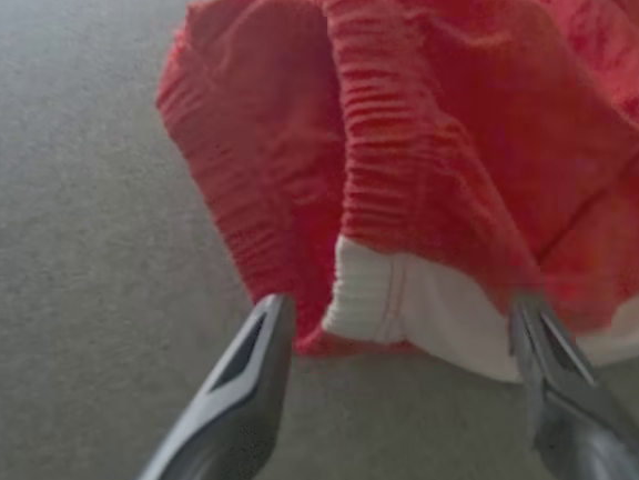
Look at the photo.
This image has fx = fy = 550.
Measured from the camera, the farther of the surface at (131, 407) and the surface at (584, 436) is the surface at (131, 407).
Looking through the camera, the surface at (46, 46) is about 19.3 cm away.
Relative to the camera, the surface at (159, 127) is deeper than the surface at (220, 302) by 3.2 cm.
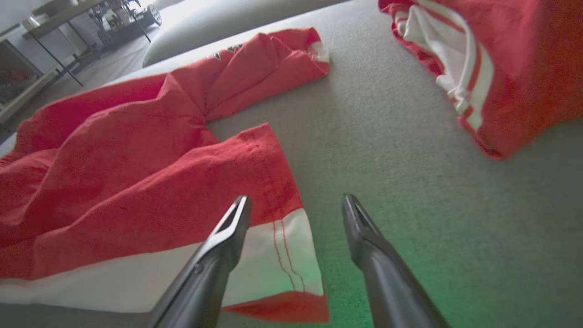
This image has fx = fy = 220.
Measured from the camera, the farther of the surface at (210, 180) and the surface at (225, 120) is the surface at (225, 120).
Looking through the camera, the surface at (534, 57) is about 11.4 cm away.
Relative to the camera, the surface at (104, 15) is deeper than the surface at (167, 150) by 209.0 cm.
